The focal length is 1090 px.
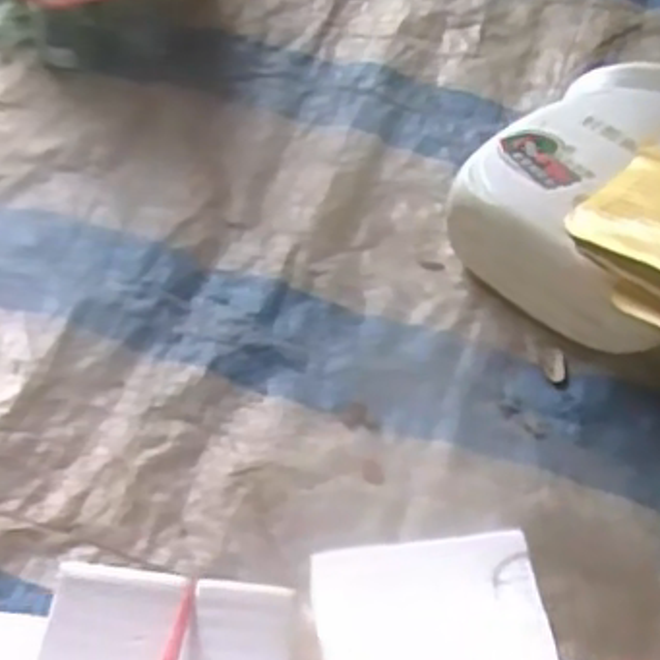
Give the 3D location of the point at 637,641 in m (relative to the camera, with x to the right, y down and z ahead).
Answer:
(0.203, 0.204, 0.725)

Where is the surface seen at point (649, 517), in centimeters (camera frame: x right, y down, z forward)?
(22.9, 13.4, 78.0)

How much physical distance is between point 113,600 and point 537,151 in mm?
541

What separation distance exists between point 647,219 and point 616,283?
0.052m

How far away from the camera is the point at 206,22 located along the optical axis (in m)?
1.133

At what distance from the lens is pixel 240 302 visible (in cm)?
89.4

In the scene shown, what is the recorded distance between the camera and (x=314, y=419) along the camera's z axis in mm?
837

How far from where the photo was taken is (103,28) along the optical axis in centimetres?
111.1

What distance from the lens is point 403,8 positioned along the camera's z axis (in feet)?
3.630

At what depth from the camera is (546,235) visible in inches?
32.30

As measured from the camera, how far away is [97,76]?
3.525 feet

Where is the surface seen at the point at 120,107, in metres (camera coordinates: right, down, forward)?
(-0.196, -0.210, 1.034)

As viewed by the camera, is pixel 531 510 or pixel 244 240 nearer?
pixel 531 510

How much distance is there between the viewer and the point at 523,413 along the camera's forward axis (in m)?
0.820

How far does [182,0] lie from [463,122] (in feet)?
1.122

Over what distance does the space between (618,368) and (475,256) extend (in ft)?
0.476

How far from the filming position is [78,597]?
1.519 ft

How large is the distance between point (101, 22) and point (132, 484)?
0.537 metres

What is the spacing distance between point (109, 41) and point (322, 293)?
0.397 metres

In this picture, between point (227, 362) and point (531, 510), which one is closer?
point (531, 510)

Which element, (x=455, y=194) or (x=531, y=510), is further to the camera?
(x=455, y=194)
